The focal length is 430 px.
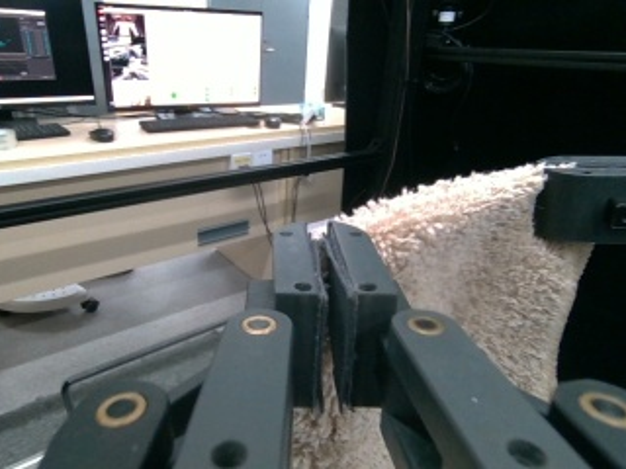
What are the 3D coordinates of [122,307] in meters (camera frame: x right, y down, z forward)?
(-0.776, 0.299, 1.660)

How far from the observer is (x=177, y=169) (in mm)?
1291

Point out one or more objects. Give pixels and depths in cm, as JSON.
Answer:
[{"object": "desk", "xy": [85, 155], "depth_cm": 112.0}, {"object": "keyboard", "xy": [196, 122], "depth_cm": 149.3}]

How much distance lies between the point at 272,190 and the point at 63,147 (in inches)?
28.44

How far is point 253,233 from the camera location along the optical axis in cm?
162.8

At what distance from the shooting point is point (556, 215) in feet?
0.487

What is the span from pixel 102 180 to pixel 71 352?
2.184 ft

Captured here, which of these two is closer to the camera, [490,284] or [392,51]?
[490,284]

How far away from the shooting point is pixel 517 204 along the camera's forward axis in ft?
0.500

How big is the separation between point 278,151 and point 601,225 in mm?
1416

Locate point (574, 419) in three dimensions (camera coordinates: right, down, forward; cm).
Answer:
(3.2, 2.3, 5.5)

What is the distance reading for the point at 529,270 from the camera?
0.163 meters

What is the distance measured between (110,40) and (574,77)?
135.1 centimetres

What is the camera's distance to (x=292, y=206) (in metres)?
1.672

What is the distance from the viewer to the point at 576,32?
1.064 meters

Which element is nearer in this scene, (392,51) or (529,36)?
(529,36)

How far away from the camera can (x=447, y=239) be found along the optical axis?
5.52 inches

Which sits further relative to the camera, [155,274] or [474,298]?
[155,274]
